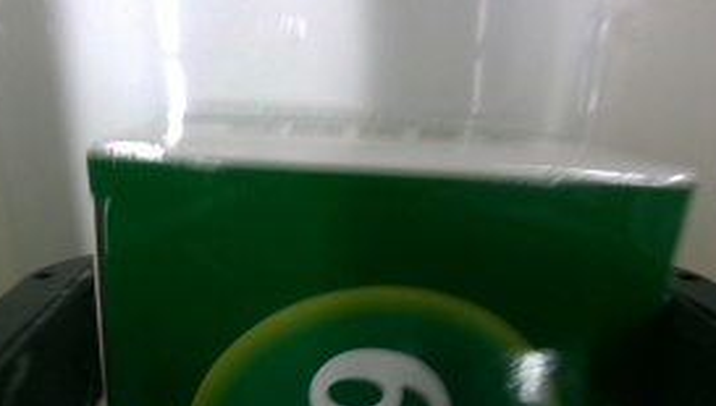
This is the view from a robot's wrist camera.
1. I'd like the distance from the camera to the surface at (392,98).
148 mm
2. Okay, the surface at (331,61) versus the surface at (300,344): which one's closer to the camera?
The surface at (300,344)
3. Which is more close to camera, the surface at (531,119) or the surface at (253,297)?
The surface at (253,297)
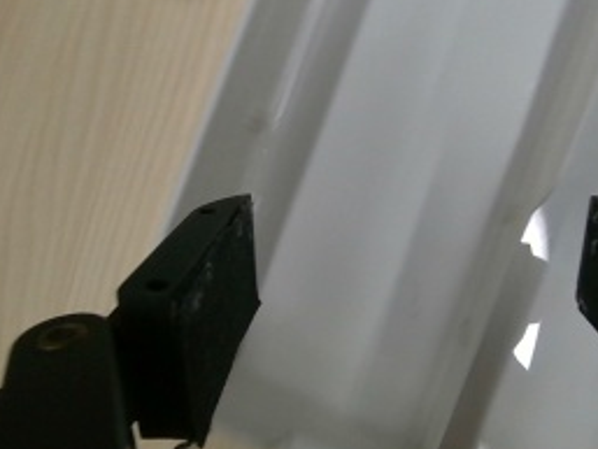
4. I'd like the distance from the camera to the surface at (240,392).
271 mm
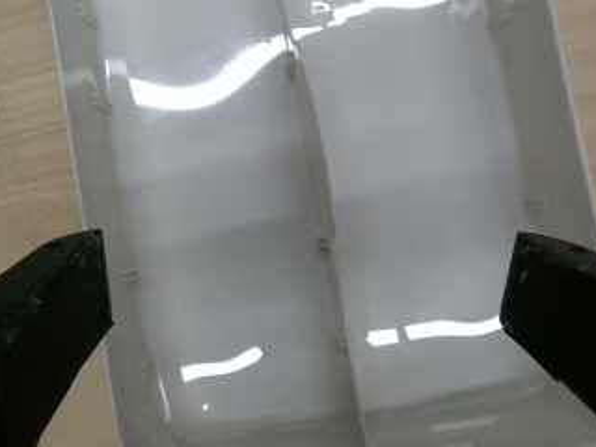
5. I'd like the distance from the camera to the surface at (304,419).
164 mm
